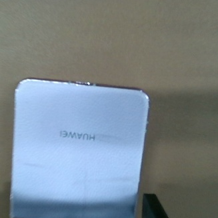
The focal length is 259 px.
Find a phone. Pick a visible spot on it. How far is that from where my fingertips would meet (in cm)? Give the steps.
Where the fingertips would meet: pixel (70, 200), depth ≈ 16.4 cm
Phone: pixel (79, 155), depth ≈ 14.7 cm
Ahead = object depth - fingertip depth = 14.7 - 16.4 = -1.7 cm
Right of the fingertips ≈ 0.7 cm
Down from the fingertips ≈ -3.2 cm
Straight-line distance = √(ahead² + right² + down²) = √((-1.7)² + 0.7² + (-3.2)²) = 3.7 cm
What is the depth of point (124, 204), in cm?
14.9
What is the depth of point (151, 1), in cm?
15.1
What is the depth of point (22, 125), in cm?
14.9
